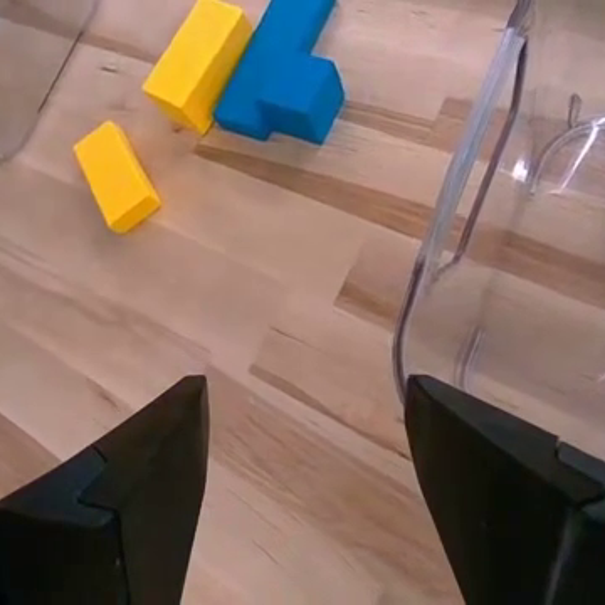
Prompt: Check whether the width of the blue block at (303, 98) is under 3 inches. (yes/no)
Response: yes

Prompt: Estimate how far from the lens the blue block at (303, 98) is. No need to be exact.
Response: Close to 10 inches.

